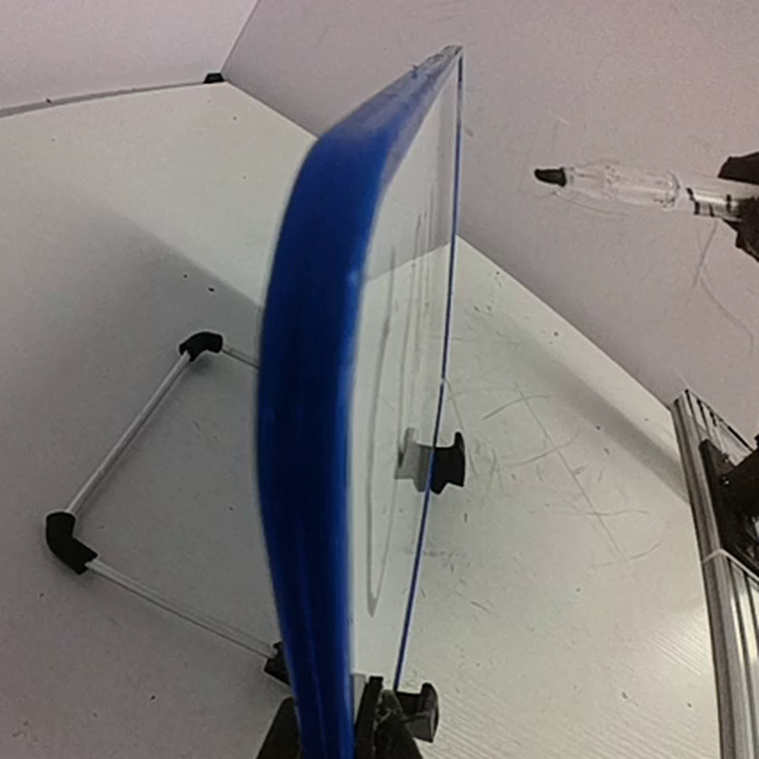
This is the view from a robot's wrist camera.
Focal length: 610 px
What is the depth gap between the gripper fingertips and the marker, along the approach direction only? I need it in centimetres. Tell me briefly.
Approx. 7 centimeters.
How do I reposition the tool tip sideways and up or down so it's aimed at the marker? I need it in centimetres. Tell me briefly.
Move 9 centimeters to the right and 8 centimeters up.
